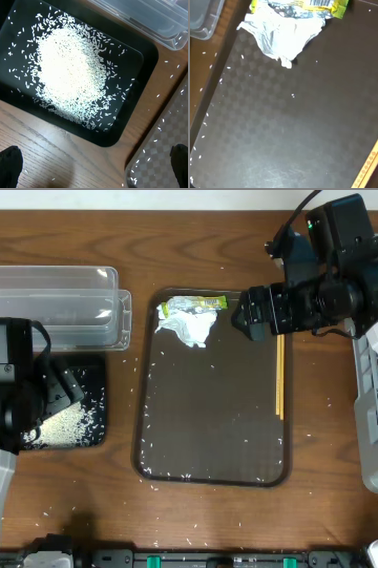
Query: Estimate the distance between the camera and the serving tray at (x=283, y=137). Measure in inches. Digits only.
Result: 14.1
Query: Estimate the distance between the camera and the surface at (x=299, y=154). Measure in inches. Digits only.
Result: 13.8
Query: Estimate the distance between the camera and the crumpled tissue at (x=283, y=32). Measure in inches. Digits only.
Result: 13.4
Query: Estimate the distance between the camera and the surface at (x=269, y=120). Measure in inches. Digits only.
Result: 14.4
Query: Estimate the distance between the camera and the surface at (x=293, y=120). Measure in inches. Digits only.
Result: 14.0
